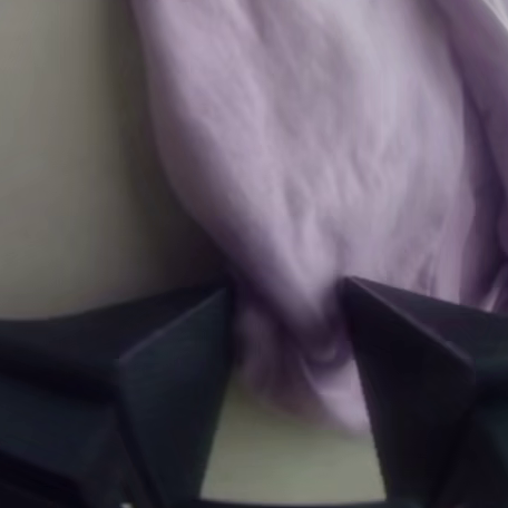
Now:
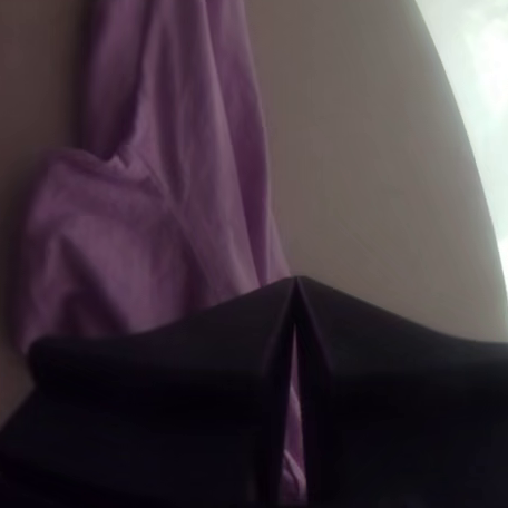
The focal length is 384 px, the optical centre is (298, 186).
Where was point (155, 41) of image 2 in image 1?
out of view
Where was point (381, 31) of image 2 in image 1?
out of view
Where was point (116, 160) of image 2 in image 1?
out of view
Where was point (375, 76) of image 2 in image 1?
out of view
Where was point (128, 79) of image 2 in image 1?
out of view
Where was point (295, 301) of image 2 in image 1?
on the gripper
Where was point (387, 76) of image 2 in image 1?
out of view
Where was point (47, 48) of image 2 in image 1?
out of view
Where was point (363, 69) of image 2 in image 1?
out of view
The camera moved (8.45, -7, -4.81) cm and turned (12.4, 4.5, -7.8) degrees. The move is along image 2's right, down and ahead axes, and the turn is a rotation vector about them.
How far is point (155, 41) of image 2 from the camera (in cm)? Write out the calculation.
Same point in image 1: out of view, so can't triangulate
Estimated depth ≈ 21.2 cm
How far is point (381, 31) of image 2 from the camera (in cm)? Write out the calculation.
Same point in image 1: out of view, so can't triangulate
Estimated depth ≈ 38.3 cm
